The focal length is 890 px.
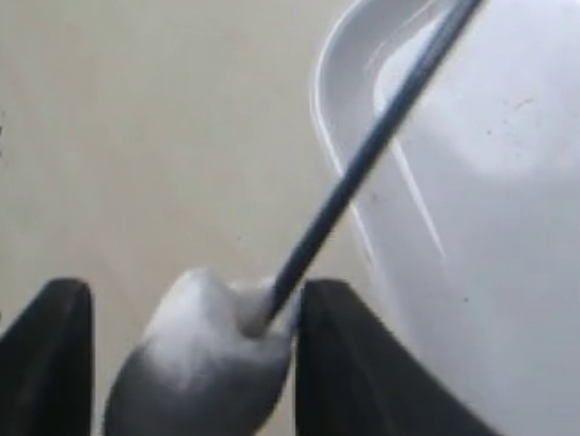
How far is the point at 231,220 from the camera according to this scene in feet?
1.049

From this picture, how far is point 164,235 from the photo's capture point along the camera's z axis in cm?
34.7

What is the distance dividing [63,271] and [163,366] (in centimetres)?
30.8

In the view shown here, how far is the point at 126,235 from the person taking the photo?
1.203ft

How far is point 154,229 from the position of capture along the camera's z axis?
353 mm

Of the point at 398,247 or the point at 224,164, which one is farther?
the point at 224,164

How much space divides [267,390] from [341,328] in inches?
0.45

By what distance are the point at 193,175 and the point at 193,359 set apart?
0.781 ft

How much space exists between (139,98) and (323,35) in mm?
108

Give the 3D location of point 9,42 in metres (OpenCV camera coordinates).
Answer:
(-0.155, -0.097, 0.475)

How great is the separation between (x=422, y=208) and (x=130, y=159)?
157mm

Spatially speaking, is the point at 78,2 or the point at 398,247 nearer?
the point at 398,247

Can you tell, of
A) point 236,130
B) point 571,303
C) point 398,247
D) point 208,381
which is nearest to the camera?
point 208,381

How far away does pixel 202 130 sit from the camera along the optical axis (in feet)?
1.110

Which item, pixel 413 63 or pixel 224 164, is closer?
pixel 413 63

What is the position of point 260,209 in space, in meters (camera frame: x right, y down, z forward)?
(-0.010, -0.003, 0.308)

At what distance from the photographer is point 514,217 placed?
237 mm

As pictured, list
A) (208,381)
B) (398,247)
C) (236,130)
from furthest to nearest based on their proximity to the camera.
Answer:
(236,130) > (398,247) > (208,381)

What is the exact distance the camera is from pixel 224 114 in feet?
1.081

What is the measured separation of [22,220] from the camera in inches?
17.12

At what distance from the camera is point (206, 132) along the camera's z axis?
336 millimetres

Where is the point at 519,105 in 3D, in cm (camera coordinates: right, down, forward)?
(6.0, -3.0, 23.9)

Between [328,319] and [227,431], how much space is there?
1.7cm
